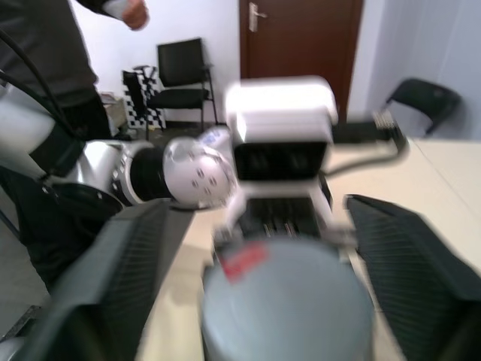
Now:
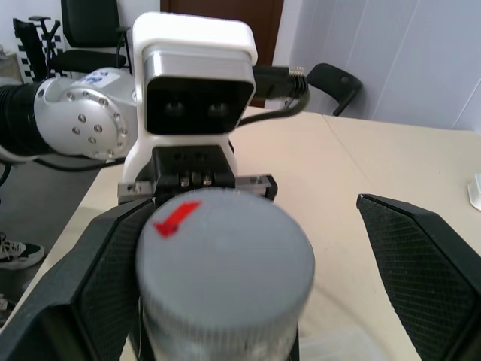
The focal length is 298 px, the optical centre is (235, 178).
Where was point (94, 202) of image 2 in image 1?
[198, 240]
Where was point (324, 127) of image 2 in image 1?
[417, 155]
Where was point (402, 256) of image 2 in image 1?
on the gripper
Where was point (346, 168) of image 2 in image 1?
[446, 202]
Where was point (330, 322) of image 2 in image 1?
out of view
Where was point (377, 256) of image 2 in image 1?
on the gripper
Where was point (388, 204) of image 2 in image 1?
on the gripper
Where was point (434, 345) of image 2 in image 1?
on the gripper
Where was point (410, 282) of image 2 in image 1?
on the gripper
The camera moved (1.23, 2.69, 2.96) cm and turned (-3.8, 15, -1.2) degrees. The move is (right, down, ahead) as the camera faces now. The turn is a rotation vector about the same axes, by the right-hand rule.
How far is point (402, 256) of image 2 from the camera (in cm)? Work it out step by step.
Same point in image 1: it moves with the camera, so can't triangulate
Depth ~ 7.7 cm
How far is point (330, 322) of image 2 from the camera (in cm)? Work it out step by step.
Same point in image 1: out of view, so can't triangulate
Depth ~ 25.7 cm
